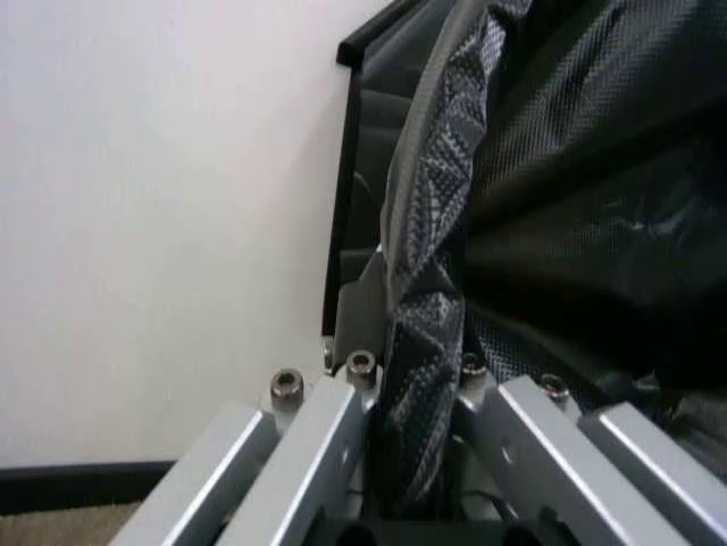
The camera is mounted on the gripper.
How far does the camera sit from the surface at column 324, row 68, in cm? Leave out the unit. 38.5
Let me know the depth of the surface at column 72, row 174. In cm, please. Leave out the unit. 35.9
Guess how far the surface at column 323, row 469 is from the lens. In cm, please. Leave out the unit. 6.9
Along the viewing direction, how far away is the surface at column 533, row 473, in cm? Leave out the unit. 7.2
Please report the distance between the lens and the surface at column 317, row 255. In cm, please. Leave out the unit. 44.8
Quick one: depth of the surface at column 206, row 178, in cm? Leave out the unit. 39.0
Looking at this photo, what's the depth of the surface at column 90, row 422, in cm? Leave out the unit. 44.4
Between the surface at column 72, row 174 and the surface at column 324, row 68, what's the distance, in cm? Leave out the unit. 26.3
